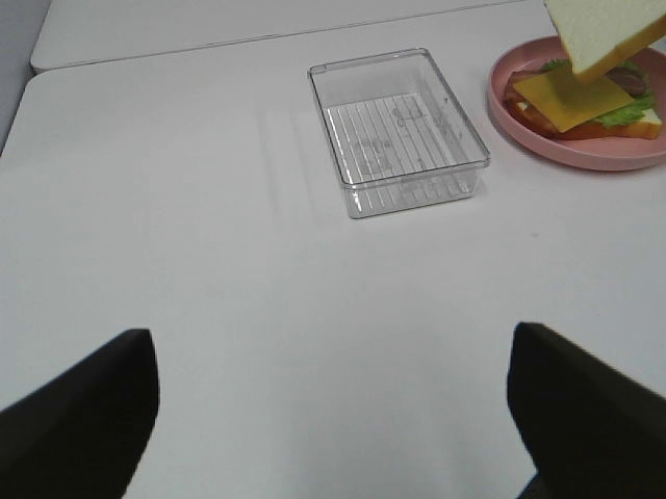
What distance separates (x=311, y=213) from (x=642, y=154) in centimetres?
32.6

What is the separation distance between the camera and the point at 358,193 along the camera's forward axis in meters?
0.454

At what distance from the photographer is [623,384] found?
0.090 m

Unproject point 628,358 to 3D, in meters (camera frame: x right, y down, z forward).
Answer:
(0.214, 0.095, 0.373)

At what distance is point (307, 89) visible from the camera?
608 millimetres

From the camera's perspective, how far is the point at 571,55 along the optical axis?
471mm

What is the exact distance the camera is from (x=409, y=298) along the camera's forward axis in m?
0.414

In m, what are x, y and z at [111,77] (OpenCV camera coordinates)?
(-0.272, -0.186, 0.643)

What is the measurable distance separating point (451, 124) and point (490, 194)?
0.082 metres

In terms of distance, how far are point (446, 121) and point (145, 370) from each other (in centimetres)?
46.1

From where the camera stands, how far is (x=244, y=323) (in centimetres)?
40.7

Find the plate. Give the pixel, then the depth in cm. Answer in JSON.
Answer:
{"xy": [585, 154], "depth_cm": 47.5}

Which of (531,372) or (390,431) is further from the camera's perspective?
(390,431)

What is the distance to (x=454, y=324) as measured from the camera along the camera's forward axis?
39.8 centimetres

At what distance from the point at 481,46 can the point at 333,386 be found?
47.9 centimetres

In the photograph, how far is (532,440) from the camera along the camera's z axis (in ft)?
0.362

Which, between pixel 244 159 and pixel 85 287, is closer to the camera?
pixel 85 287
